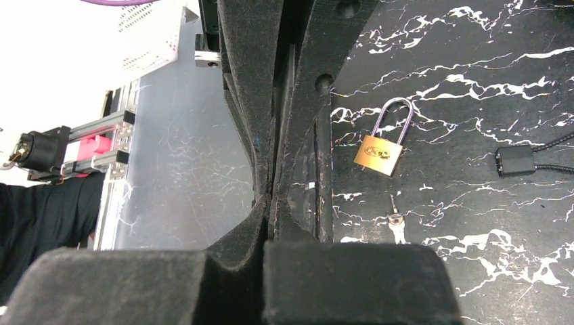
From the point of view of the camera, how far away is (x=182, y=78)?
70.6 centimetres

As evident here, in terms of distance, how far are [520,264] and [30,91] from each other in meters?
1.52

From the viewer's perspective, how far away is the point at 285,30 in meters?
0.11

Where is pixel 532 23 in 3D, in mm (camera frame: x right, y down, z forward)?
(318, -185, 378)

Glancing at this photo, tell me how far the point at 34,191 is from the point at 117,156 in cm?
40.6

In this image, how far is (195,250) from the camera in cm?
55.4

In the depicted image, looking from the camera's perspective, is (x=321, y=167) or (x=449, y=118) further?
(x=321, y=167)

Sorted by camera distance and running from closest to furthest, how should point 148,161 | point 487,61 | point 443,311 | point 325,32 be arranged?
point 443,311 → point 325,32 → point 487,61 → point 148,161

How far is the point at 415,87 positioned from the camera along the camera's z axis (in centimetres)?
43.0

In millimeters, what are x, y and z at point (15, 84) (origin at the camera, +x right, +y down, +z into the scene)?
(-1055, -312, 1126)

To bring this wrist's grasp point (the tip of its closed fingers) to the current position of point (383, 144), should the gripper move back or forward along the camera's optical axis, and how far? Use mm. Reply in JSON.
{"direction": "forward", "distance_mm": 268}

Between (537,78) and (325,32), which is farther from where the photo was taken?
(537,78)

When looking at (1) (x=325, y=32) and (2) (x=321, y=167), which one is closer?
(1) (x=325, y=32)

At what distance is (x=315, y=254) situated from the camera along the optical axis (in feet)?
0.11

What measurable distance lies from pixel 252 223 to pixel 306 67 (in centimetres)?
6.4

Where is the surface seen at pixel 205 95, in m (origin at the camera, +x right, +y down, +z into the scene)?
(-0.182, -0.155, 0.651)

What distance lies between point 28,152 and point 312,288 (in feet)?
3.46

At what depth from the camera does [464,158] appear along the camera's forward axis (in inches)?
14.85

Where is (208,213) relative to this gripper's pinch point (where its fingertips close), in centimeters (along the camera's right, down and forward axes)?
(-14.4, 7.4, 41.2)

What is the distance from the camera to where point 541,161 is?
339mm

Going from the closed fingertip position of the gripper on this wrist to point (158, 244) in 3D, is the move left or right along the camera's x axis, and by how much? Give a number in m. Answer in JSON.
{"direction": "left", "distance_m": 0.260}

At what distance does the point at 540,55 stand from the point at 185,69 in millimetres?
668

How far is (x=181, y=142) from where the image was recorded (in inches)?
25.64

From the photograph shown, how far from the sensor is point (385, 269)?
0.03 meters

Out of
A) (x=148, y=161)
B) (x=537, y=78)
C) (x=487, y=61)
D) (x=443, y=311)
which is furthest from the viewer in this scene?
(x=148, y=161)

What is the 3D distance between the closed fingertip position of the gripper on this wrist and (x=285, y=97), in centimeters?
5.2

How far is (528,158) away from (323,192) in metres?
0.26
